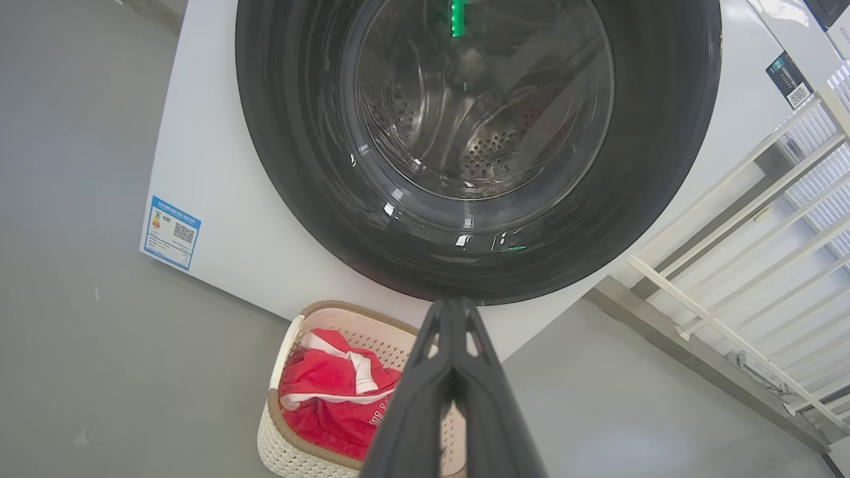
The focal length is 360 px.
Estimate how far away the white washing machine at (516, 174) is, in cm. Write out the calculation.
Physical span ≈ 75.8 cm
Endpoints: (152, 174), (723, 174)
Span in the image = 723 - 152 = 571 px
Distance = focal length * physical span / span in the image = 360 * 75.8 / 571 = 47.8 cm
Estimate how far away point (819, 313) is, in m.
1.749
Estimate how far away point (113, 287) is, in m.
0.523
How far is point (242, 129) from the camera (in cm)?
43.8
